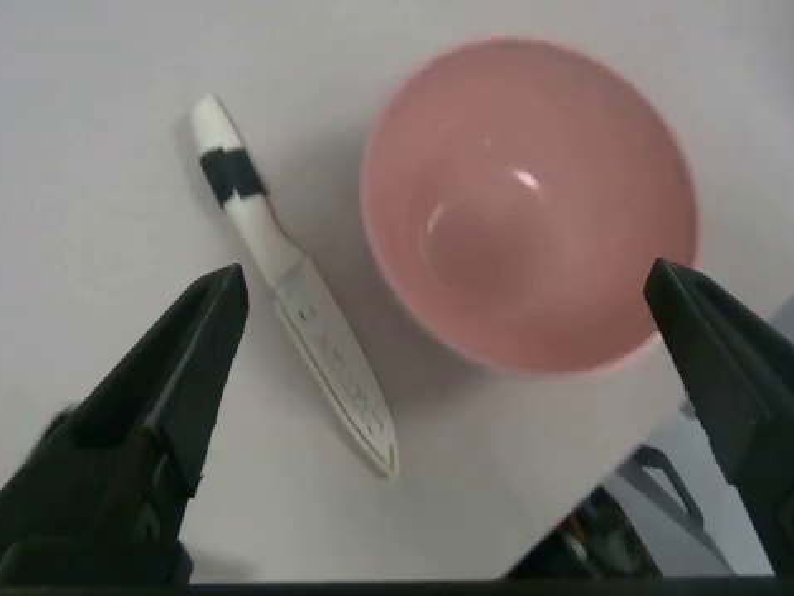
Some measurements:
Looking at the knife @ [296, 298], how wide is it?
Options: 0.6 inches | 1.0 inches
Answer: 1.0 inches
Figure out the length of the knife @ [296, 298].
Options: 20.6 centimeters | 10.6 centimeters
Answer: 20.6 centimeters
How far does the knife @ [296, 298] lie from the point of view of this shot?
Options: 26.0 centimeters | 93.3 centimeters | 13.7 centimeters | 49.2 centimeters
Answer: 26.0 centimeters
